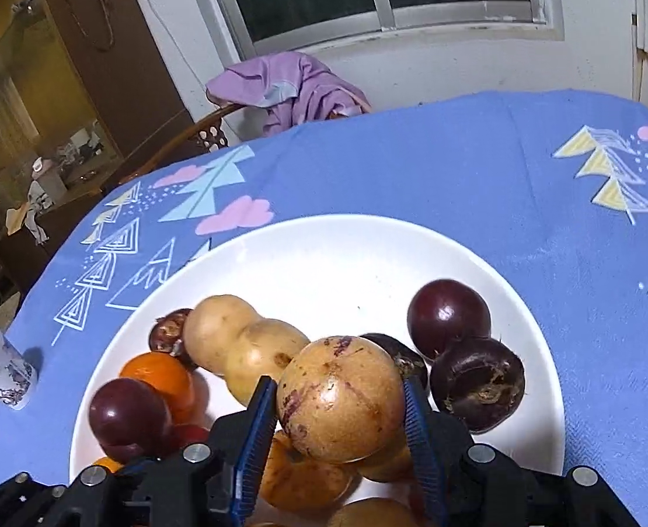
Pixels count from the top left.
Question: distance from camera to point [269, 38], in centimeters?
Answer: 116.6

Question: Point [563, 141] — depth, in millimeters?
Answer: 275

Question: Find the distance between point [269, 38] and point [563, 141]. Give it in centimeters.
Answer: 123.5

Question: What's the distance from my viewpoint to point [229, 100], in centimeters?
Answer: 95.0

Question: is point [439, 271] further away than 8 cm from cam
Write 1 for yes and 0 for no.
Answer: 1

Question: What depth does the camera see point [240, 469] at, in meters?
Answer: 0.071

